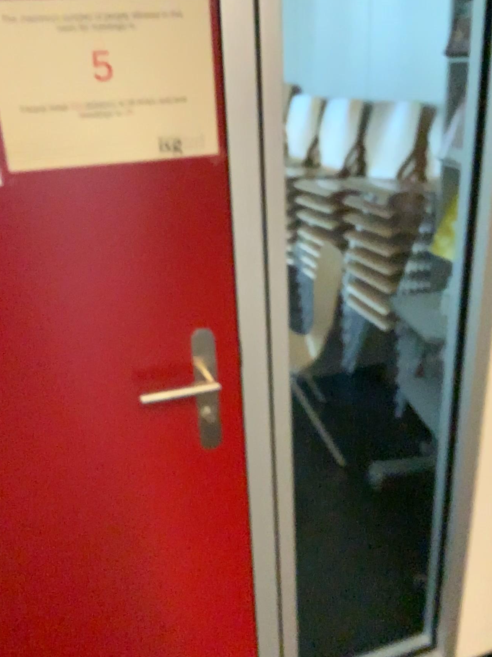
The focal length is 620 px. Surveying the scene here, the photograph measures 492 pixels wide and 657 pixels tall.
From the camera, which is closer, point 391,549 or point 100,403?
point 100,403

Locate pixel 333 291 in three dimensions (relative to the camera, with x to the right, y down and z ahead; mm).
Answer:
(440, -188, 3124)

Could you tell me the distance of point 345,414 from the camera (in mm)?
2917

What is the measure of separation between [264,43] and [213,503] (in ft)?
2.61

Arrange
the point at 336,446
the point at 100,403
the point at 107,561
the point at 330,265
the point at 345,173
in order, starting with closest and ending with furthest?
the point at 100,403 → the point at 107,561 → the point at 336,446 → the point at 345,173 → the point at 330,265

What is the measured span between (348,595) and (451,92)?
1775 millimetres

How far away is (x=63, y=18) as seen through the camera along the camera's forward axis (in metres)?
0.80

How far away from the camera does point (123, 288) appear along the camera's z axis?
3.16ft

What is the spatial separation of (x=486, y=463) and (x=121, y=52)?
3.66 feet

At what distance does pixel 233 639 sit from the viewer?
1.31m

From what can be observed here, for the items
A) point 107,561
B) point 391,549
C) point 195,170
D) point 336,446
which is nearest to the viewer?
point 195,170

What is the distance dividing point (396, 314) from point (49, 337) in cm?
196

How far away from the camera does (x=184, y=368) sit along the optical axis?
1.06 m

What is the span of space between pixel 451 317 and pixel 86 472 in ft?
3.20

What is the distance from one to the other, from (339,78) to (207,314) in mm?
1950

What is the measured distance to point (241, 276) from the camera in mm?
1022

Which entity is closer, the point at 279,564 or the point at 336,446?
the point at 279,564

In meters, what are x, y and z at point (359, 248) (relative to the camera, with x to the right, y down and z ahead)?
(0.52, -0.37, 2.85)

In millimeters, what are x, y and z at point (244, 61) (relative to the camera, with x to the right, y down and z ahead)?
(-2, -388, 898)

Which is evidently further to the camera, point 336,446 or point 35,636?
point 336,446

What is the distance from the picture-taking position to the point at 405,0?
10.2 feet

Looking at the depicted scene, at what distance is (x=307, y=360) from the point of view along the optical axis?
9.31 feet

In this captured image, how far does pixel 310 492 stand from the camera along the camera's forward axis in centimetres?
242
